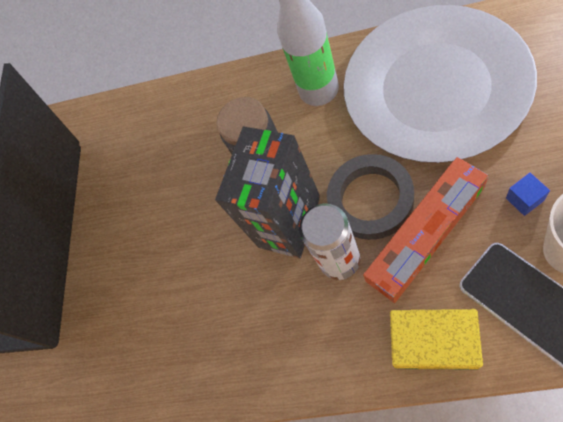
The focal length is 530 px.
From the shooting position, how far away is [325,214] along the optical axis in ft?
1.83

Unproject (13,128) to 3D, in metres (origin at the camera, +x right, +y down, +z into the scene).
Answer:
(-0.330, -0.102, 0.654)

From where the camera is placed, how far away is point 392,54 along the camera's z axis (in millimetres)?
763

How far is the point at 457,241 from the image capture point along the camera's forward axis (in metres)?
0.65

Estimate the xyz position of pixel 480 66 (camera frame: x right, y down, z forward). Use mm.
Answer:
(277, -201, 726)

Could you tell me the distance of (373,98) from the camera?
0.74 metres

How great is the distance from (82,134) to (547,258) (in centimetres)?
70.0

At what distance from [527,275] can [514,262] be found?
2.1cm

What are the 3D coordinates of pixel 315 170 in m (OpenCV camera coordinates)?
(0.047, -0.056, 0.731)

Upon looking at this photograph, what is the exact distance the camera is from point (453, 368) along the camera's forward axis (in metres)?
0.59

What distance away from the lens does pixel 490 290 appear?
611mm

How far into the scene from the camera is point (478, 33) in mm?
736

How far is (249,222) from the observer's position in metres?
0.60

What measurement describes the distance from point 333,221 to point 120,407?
1.226 feet

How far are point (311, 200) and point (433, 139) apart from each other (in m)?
0.18

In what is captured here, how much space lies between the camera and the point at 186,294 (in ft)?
2.32
